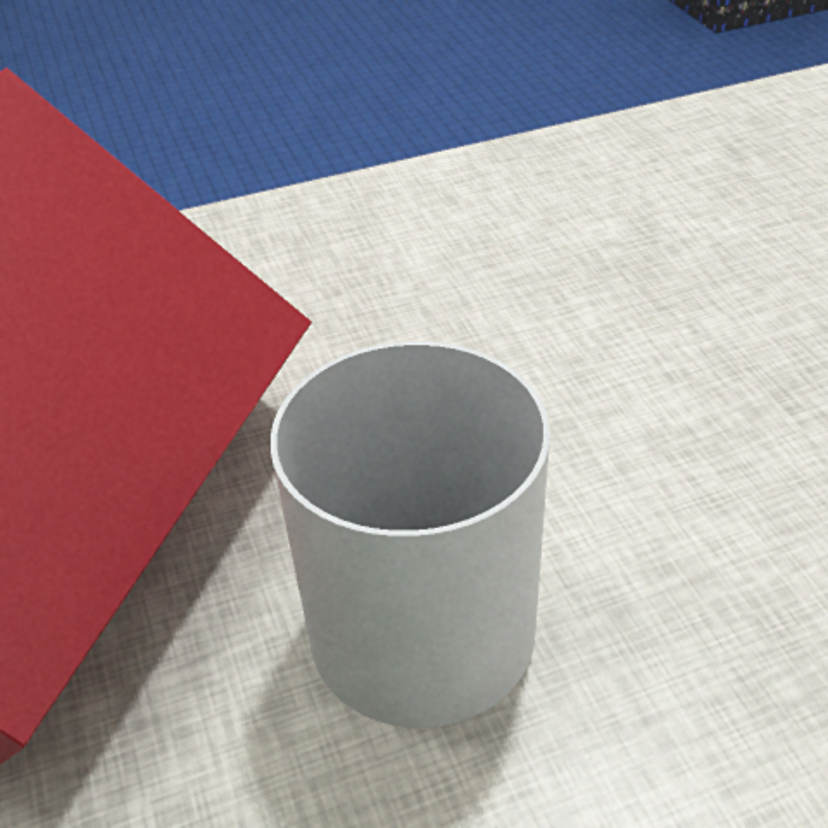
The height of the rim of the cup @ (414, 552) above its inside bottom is 6.5 centimeters.
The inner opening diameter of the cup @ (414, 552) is 5.5 centimeters.
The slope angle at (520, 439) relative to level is 89°.
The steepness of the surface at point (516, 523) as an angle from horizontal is 89°.
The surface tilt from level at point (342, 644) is 89°.
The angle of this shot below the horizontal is 43°.
